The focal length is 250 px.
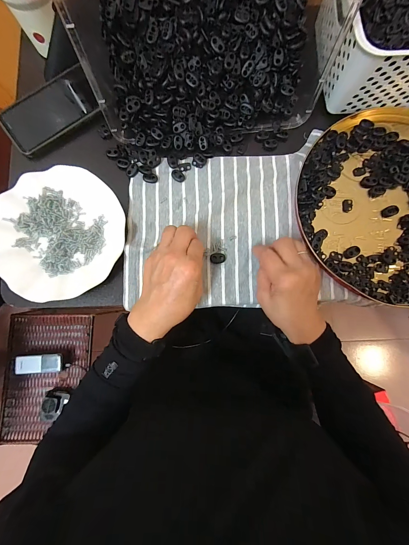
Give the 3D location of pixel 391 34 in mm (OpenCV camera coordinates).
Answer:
(270, -345, 358)

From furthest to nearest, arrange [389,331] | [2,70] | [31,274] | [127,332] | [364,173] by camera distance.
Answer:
1. [389,331]
2. [2,70]
3. [364,173]
4. [31,274]
5. [127,332]

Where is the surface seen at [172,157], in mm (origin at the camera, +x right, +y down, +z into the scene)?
(-48, -171, 370)

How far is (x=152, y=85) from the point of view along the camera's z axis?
1.094 ft

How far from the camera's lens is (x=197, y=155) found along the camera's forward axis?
1.225 ft

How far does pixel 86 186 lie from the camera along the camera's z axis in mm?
361

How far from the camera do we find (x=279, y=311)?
304 millimetres

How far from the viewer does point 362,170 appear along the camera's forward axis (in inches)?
14.84

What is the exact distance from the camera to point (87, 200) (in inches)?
14.36

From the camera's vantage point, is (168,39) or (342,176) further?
(342,176)

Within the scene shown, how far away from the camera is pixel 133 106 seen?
343 mm

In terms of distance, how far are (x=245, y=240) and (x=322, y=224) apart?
4.50 inches

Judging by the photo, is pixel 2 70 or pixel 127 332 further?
pixel 2 70

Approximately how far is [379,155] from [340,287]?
0.696 feet

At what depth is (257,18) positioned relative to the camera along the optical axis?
32.6cm

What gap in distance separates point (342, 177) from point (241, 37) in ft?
0.773

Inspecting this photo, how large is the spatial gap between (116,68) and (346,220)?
383mm

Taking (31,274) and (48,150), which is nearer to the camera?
(31,274)

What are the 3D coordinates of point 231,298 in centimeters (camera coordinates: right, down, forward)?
(3.9, 3.7, 35.3)

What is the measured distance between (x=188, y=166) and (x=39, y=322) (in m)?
0.699

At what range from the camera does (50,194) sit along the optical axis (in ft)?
1.188

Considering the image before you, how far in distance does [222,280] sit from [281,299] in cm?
9.1

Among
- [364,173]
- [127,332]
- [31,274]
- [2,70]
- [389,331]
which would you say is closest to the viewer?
[127,332]
